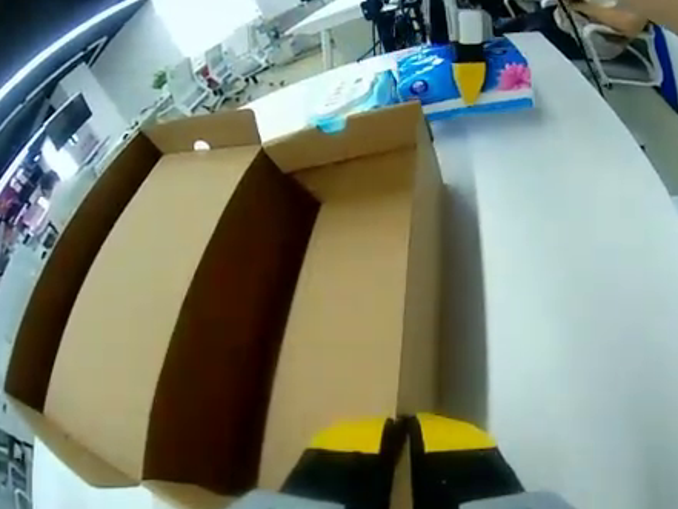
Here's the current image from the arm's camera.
What depth would a depth sensor at the camera report for point [320, 82]? (in centimeters) Leave out the unit. 61.9
For this image, determine the depth of point [300, 26]. (in centimeters) Leave out the unit. 167.8
Measure point [574, 142] to point [505, 386], straight line. (in centimeters) Leave out the unit. 25.7
I need to know: is point [435, 288] nearer the camera than point [495, 85] is? yes
Quick one: depth of point [480, 426]? (in centimeters) Leave out the unit. 15.8
Judging by depth only, is point [574, 142] nearer to the viewer than point [505, 386]? no
Distance, point [495, 85] to point [320, 82]? (in centimeters) Leave out the unit. 46.4
